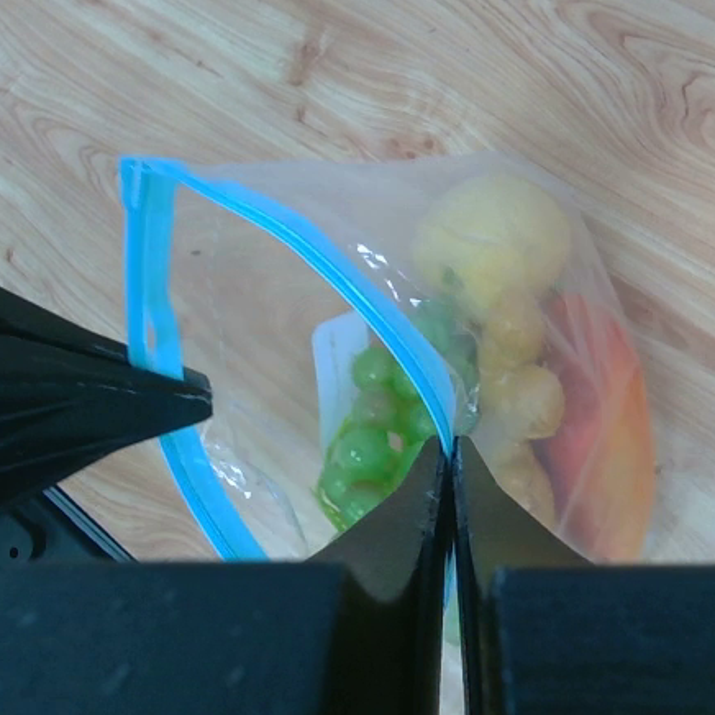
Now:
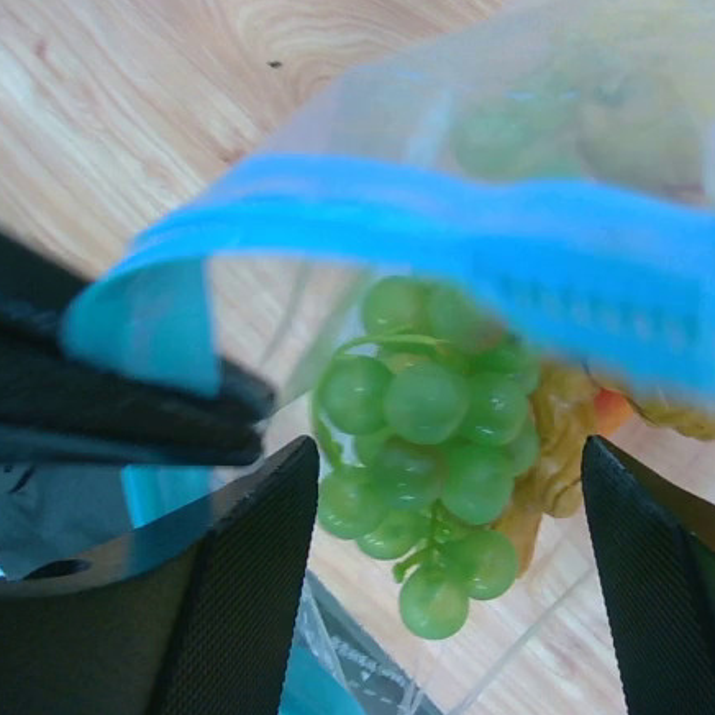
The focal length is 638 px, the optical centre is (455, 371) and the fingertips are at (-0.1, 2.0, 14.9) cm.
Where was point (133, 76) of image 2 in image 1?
[84, 269]
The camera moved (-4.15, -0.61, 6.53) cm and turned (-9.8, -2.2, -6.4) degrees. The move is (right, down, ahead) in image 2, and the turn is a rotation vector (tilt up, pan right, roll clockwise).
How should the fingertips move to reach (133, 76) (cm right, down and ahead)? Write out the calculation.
Same point in image 1: (84, 269)
Lens distortion: too large to triangulate
Depth ≈ 30.0 cm
Right of the camera ≈ -15.4 cm
Down from the camera ≈ -14.1 cm
From the fingertips = (right, down, depth) - fingertips = (-15.4, -14.1, 30.0) - (-0.1, 2.0, 14.9) = (-15.3, -16.1, 15.1) cm
Between the fingers? no
